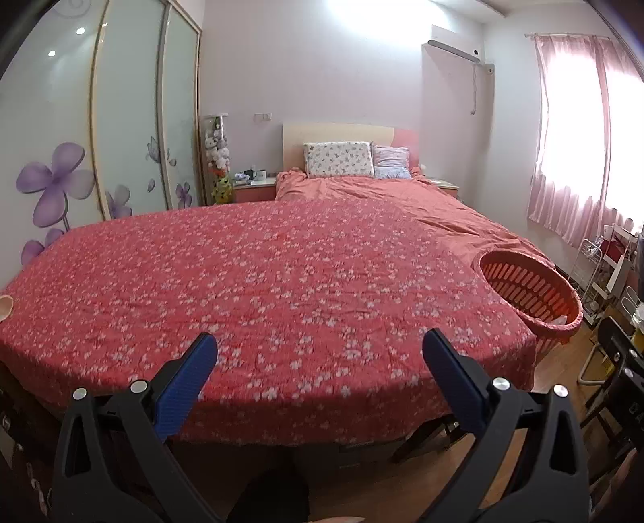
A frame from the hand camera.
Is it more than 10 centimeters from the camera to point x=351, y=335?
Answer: Yes.
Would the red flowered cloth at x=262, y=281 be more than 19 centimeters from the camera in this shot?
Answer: Yes.
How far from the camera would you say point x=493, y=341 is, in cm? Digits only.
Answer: 24.1
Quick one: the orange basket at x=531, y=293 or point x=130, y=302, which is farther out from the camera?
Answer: orange basket at x=531, y=293
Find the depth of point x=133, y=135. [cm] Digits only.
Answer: 107.9
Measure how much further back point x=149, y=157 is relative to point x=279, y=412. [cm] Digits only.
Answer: 112.9
